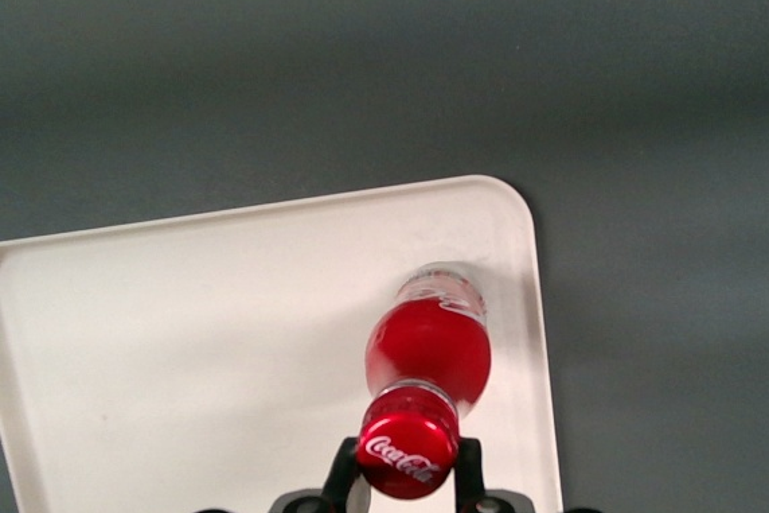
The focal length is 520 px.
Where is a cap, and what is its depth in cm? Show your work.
Location: (410, 431)
Opposite edges: (394, 497), (424, 382)
Size in the image = sqrt((424 - 394)**2 + (497 - 382)**2) = 119 px
Real size ~ 3.3 cm
Distance = focal length * real size / size in the image = 520 * 3.3 / 119 = 14.4 cm
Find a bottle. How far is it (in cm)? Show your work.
Location: (428, 346)
Opposite edges: (365, 357), (475, 402)
Size in the image = sqrt((475 - 365)**2 + (402 - 357)**2) = 119 px
Real size ~ 4.6 cm
Distance = focal length * real size / size in the image = 520 * 4.6 / 119 = 20.1 cm
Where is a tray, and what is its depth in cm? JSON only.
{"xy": [183, 373], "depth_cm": 34.4}
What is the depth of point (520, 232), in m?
0.314
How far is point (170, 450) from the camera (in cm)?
35.4
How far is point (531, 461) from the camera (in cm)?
33.5
